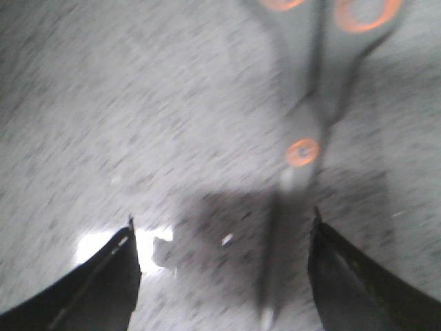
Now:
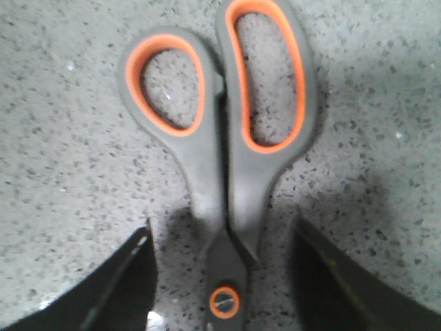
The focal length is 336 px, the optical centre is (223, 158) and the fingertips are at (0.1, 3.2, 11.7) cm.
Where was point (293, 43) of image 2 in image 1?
out of view
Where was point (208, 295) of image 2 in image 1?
[287, 146]
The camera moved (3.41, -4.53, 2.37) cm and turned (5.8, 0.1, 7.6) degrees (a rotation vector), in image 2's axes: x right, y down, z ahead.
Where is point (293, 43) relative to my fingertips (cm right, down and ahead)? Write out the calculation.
In image 1: out of view, so can't triangulate
Depth: about 13.7 cm
Right of the camera = (x - centre x) * depth / focal length = (293 - 223) * 13.7 / 336 = 2.9 cm
Down from the camera = (y - centre y) * depth / focal length = (43 - 158) * 13.7 / 336 = -4.7 cm
From the fingertips = (right, down, depth) - fingertips = (2.9, -4.7, 13.7) - (0.1, 3.2, 11.7) = (2.8, -7.9, 2.0) cm
If I closed now, would that point be between the fingertips? no
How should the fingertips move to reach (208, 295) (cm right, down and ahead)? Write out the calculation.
In image 1: (287, 146)
Lens distortion: small
Corrected for the turn = (287, 146) rotated by (-5.8, -0.1, -7.6) degrees = (287, 172)
Disparity in y = 172 - 295 = -123 px
Pixels from centre = 172 - 158 = 14 px
Depth = (focal length * move down - pixels from centre * move ahead) / disparity = (336 * (-4.53) - 14 * 2.37) / (-123) = (-1522.08 - 33.18) / (-123) = -1555.26 / (-123) = 12.6 cm
Right of the camera = (x - centre x) * depth / focal length = (208 - 223) * 12.6 / 336 = -0.6 cm
Down from the camera = (y - centre y) * depth / focal length = (295 - 158) * 12.6 / 336 = 5.1 cm
From the fingertips = (right, down, depth) - fingertips = (-0.6, 5.1, 12.6) - (0.1, 3.2, 11.7) = (-0.7, 1.9, 0.9) cm
If I closed now, would that point be between the fingertips? no
